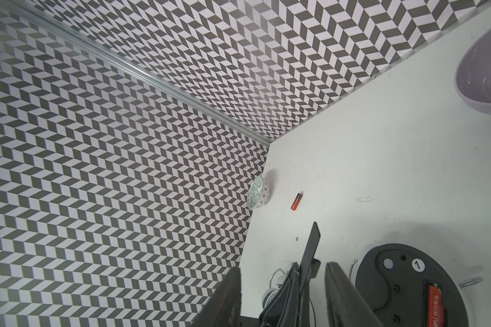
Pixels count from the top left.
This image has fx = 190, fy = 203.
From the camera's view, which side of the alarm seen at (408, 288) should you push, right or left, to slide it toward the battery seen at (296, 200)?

Right.

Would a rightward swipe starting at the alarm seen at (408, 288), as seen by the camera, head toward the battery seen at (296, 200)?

No.

